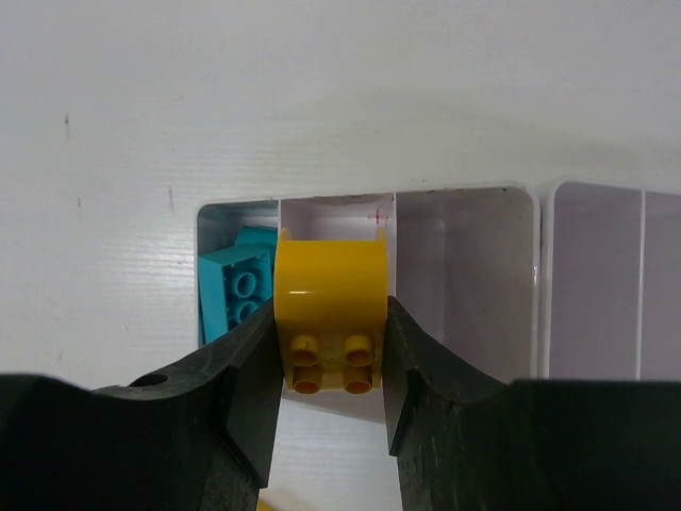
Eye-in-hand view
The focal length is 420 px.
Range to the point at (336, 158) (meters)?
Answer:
approximately 0.279 meters
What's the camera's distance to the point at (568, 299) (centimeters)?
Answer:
approximately 21.6 centimeters
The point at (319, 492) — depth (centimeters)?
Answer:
approximately 28.2 centimeters
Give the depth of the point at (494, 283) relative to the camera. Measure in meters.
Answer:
approximately 0.183 meters
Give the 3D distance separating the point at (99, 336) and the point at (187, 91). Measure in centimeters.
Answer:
approximately 17.7 centimeters
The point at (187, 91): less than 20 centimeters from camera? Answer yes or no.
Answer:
no
